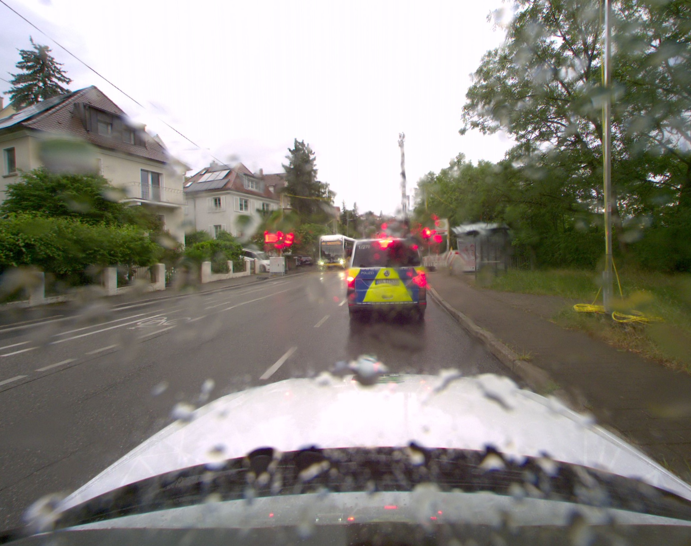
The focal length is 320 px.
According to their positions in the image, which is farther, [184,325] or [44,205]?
[44,205]

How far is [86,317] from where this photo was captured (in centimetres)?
893

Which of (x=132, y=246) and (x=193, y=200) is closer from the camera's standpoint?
(x=132, y=246)

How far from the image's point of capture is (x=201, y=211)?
36918mm

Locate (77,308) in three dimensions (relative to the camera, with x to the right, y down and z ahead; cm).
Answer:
(-775, 98, 1010)

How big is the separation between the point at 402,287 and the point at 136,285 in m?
11.9

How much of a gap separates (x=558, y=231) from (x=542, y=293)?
9.01m

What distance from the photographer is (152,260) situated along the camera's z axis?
578 inches

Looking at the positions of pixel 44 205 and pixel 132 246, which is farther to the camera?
pixel 44 205

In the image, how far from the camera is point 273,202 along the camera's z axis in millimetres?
42097

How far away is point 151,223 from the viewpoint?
862 inches

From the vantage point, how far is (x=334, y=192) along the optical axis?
210 feet

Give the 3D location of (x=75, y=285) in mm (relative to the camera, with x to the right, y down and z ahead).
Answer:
(-9146, 379, 11804)

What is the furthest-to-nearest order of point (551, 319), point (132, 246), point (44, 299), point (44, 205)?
1. point (44, 205)
2. point (132, 246)
3. point (44, 299)
4. point (551, 319)

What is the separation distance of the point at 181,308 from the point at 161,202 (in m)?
16.6

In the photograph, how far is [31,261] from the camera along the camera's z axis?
10.2 meters

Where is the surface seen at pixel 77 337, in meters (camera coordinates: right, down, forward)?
(-5.07, 1.18, 6.65)

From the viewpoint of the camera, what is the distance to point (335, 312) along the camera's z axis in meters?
8.77

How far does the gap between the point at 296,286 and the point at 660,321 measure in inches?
537

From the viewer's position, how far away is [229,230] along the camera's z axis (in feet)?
116

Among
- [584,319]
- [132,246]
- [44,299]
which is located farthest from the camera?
[132,246]

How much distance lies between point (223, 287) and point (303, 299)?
6774 mm

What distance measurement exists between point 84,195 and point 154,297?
6.72m
